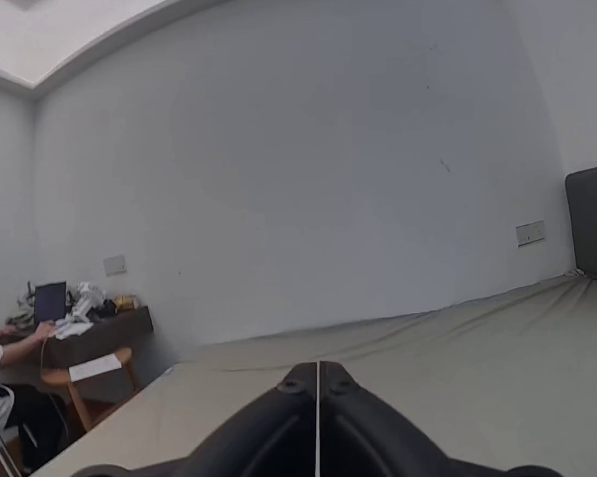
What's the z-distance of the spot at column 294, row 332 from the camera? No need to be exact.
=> approximately 1.4 m
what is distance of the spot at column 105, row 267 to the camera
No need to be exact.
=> approximately 1.6 m
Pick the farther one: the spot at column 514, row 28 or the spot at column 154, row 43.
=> the spot at column 154, row 43
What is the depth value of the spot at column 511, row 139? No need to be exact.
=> approximately 1.2 m
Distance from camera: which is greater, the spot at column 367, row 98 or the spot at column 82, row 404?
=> the spot at column 367, row 98
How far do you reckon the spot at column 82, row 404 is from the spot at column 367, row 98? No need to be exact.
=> approximately 1.8 m
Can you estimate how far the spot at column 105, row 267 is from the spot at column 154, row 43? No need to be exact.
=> approximately 1.4 m
